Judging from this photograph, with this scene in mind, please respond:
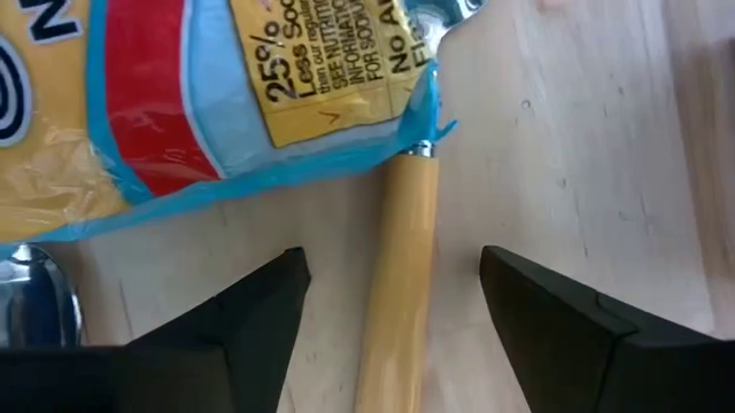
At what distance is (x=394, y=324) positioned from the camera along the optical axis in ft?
0.315

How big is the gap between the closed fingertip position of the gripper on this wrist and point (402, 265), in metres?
0.015

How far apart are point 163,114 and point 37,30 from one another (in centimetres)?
2.3

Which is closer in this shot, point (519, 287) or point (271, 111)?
point (271, 111)

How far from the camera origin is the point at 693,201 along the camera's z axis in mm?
105

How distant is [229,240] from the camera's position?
0.101 m

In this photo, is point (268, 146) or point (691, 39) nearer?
point (268, 146)

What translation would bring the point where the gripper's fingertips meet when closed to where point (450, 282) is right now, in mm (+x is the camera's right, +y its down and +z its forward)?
(13, 3, -5)

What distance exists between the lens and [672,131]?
10.4 centimetres

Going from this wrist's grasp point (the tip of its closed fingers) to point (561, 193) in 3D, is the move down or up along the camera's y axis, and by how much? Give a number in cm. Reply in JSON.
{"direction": "up", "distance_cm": 2.2}

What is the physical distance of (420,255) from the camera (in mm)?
95

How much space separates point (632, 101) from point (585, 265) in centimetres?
4.8

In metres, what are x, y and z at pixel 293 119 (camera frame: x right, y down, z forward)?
(-0.013, -0.015, 0.068)

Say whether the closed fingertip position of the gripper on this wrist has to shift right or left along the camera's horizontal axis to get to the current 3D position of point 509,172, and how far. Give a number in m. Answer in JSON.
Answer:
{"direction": "right", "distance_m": 0.029}

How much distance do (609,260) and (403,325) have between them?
6.2 cm

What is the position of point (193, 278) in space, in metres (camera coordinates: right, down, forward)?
(-0.046, 0.020, 0.101)

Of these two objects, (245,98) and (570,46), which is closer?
(245,98)

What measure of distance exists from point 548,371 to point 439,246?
1.53 inches

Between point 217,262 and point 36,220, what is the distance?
40mm

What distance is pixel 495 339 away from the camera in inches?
4.15

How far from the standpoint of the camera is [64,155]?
6.6 cm

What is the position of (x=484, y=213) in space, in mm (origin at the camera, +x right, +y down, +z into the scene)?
(33, 3, 103)

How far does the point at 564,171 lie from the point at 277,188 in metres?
0.079

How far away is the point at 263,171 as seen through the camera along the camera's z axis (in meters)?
0.076

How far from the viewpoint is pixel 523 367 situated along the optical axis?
0.092m
